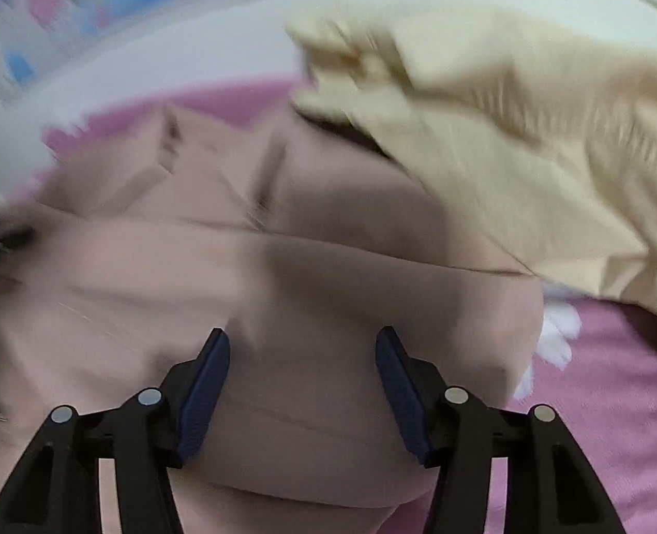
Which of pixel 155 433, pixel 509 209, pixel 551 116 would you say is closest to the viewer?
pixel 155 433

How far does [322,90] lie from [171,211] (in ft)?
0.498

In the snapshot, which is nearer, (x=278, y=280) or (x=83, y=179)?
(x=278, y=280)

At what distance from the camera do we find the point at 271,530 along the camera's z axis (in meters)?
0.089

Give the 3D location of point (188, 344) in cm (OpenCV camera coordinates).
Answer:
(-6.6, 3.8, 14.0)

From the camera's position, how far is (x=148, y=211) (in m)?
0.228

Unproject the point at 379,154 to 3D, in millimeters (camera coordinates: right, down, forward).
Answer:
(29, -62, 169)

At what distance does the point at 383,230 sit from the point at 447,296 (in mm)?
43

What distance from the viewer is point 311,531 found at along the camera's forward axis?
0.090 meters

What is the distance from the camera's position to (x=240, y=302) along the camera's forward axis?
14.6 centimetres

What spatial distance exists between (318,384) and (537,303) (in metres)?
0.104

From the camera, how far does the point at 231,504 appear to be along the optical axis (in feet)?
0.305

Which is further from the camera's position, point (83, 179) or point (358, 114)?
point (83, 179)

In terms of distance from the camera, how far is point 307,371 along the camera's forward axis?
125mm

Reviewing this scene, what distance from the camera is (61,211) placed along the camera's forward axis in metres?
0.230

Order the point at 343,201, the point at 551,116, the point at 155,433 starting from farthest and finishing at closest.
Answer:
the point at 343,201
the point at 551,116
the point at 155,433

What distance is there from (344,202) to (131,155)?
0.775 ft

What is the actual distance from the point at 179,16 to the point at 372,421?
380 mm

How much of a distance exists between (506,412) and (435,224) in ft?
0.294

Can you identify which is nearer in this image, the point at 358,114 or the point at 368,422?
the point at 368,422

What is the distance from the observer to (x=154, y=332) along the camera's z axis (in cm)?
14.6

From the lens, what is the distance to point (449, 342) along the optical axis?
4.69 inches

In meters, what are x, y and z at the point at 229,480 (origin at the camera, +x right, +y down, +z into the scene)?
(-0.035, 0.081, 0.097)
